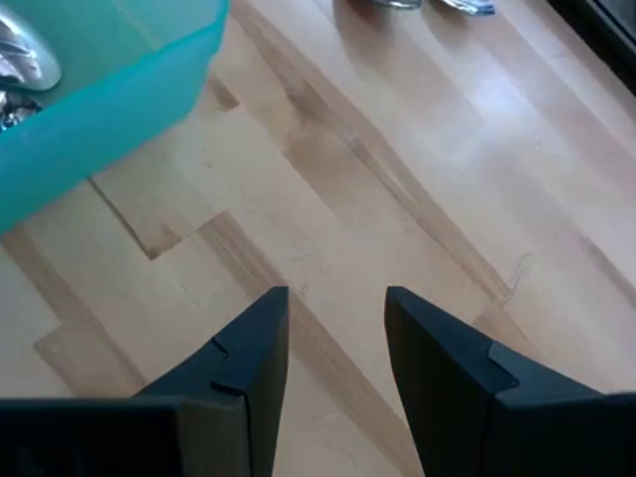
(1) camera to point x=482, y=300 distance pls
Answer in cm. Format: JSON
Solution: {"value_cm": 24.0}
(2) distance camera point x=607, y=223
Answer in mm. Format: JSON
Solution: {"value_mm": 285}
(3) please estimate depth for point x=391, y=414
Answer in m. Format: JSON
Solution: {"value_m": 0.206}
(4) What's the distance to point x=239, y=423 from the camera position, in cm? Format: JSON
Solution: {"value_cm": 5.6}
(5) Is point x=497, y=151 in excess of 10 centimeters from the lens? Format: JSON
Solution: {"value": true}
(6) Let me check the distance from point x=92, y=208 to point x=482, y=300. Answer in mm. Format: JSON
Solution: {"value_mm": 206}
